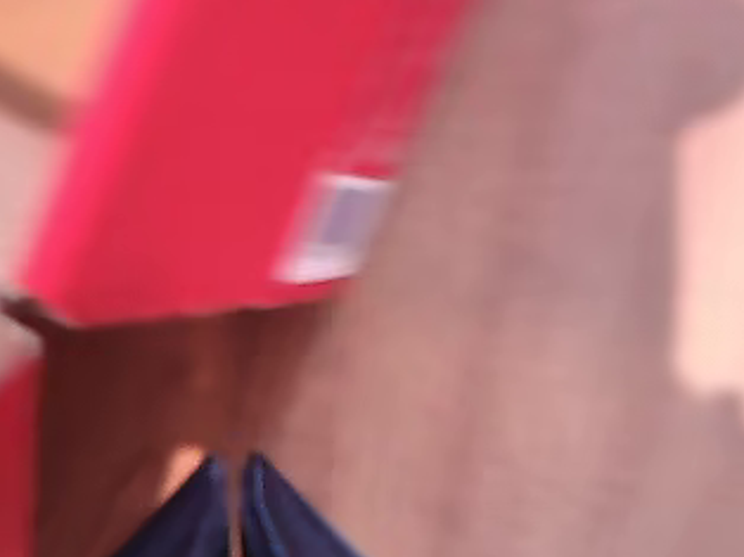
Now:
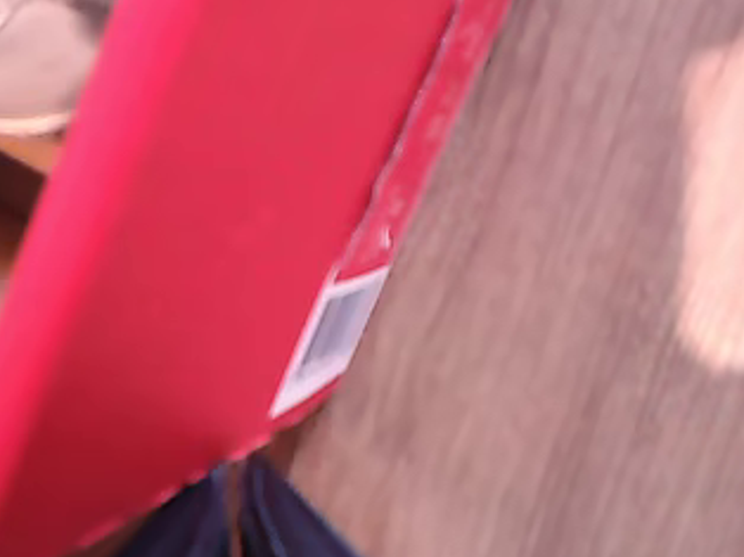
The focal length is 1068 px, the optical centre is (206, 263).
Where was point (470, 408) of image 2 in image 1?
[401, 319]
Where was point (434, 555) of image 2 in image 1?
[377, 448]
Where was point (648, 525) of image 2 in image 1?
[551, 404]
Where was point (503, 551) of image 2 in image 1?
[434, 438]
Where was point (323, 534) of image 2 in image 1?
on the gripper
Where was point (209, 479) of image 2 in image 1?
on the gripper
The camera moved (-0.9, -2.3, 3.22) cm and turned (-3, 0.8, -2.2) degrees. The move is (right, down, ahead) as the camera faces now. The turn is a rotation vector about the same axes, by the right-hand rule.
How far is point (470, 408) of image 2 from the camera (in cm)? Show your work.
Same point in image 1: (401, 319)
Lens distortion: small
Without the rotation = (401, 319) rotated by (3, -0.8, 2.2) degrees = (384, 270)
Shift in y = 270 - 408 = -138 px
Pixels from centre = 270 - 263 = 7 px
Depth = (focal length × move down - pixels from centre × move ahead) / shift = (1068 × (-2.3) - 7 × 3.22) / (-138) = (-2456.4 - 22.54) / (-138) = -2478.94 / (-138) = 18.0 cm
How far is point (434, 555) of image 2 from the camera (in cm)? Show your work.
Same point in image 1: (377, 448)
Lens distortion: small
Without the rotation = (377, 448) rotated by (3, -0.8, 2.2) degrees = (354, 397)
Shift in y = 397 - 555 = -158 px
Pixels from centre = 397 - 263 = 134 px
Depth = (focal length × move down - pixels from centre × move ahead) / shift = (1068 × (-2.3) - 134 × 3.22) / (-158) = (-2456.4 - 431.48) / (-158) = -2887.88 / (-158) = 18.3 cm
